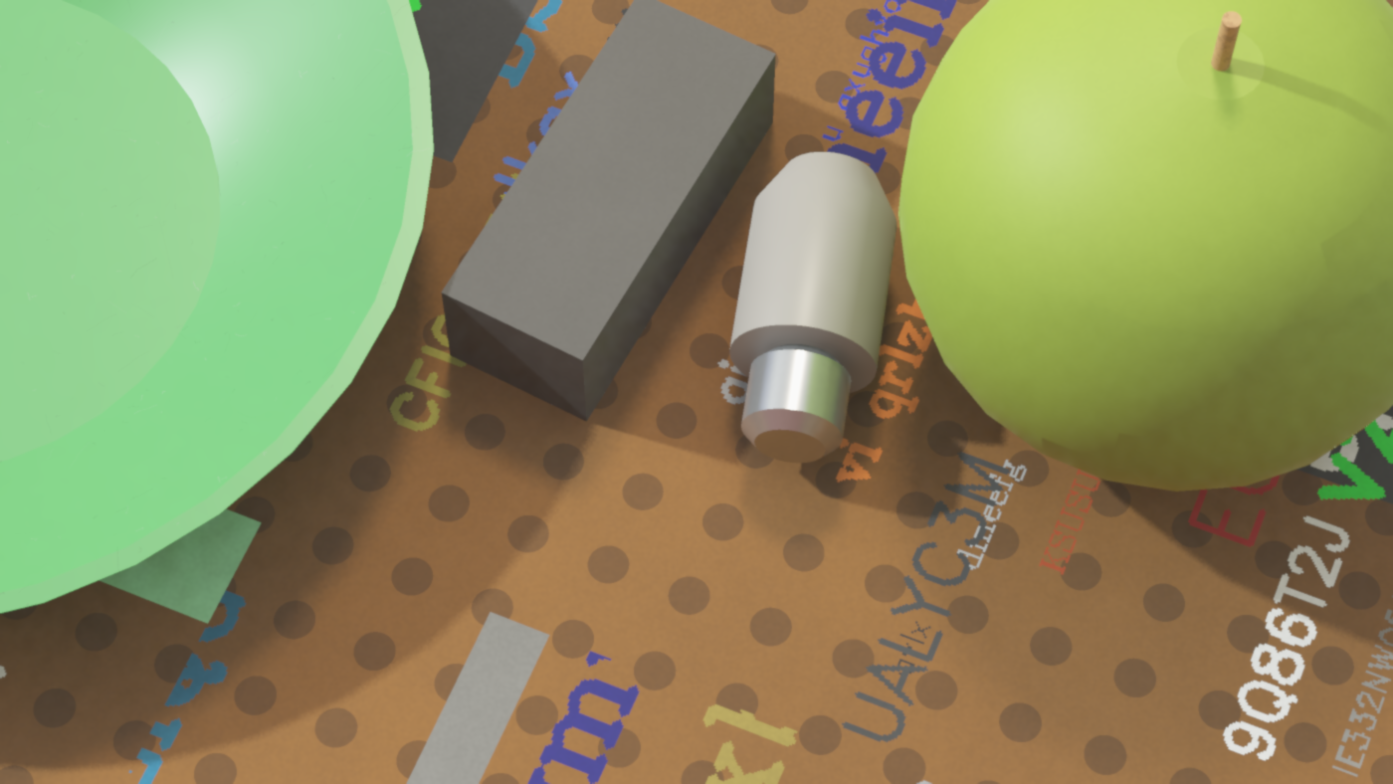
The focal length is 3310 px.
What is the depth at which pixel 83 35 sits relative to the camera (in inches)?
20.34

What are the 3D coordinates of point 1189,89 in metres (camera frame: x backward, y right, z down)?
(-0.430, 0.064, -0.039)

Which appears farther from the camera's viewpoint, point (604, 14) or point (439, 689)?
point (604, 14)

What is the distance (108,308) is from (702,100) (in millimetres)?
94

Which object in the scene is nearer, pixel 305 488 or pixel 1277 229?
pixel 1277 229

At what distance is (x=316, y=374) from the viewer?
1.536ft

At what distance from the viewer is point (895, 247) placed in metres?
0.504

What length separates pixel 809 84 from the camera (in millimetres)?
517

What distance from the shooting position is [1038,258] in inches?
17.07

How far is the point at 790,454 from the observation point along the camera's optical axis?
478 millimetres

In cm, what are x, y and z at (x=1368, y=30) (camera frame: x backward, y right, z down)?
(-44.1, 9.0, -4.8)

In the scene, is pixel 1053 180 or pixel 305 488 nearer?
pixel 1053 180

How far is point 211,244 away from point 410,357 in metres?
0.035

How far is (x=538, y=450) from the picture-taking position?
1.600ft

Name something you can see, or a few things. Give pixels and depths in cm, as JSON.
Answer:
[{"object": "block", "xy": [610, 206], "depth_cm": 48.5}]

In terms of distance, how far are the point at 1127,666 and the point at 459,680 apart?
0.312 ft

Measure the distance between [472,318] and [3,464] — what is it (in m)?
0.071

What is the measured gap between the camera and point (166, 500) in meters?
0.461
